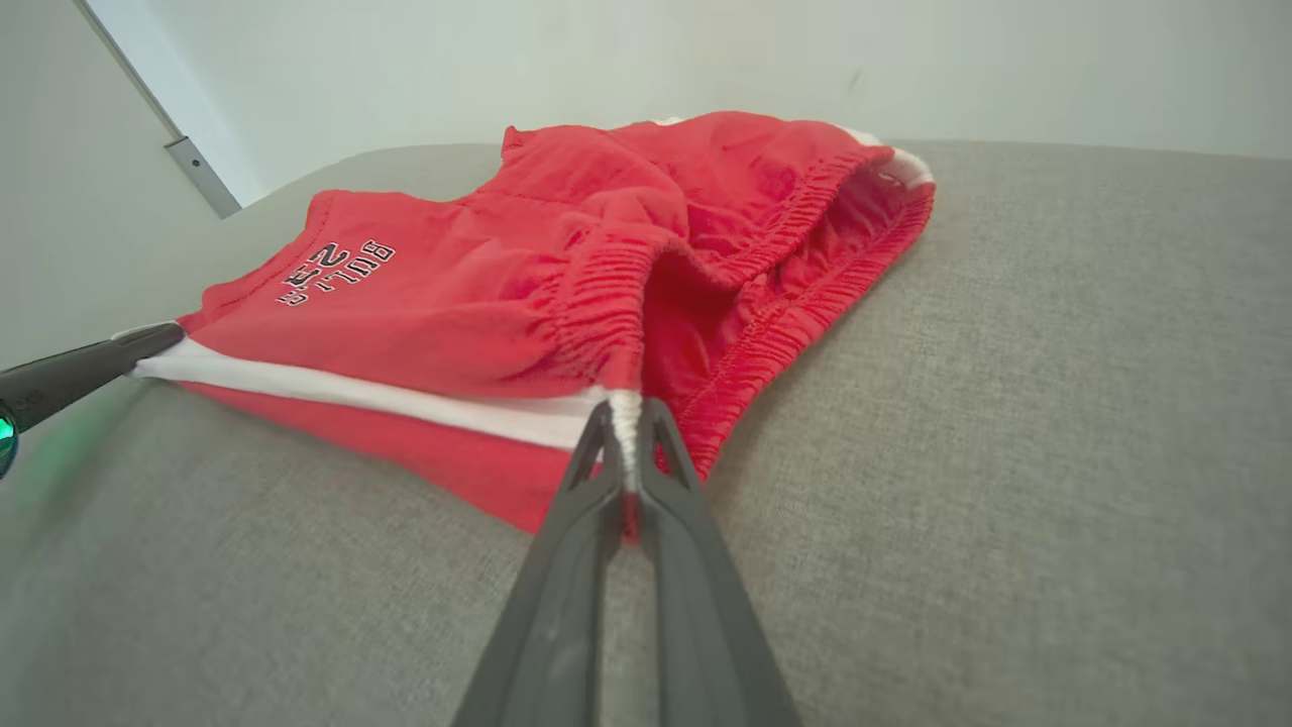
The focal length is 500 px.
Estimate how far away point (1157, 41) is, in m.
0.310
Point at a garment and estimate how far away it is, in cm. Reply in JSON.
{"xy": [661, 250], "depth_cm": 14.3}
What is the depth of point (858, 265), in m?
0.187
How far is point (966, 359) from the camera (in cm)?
15.0
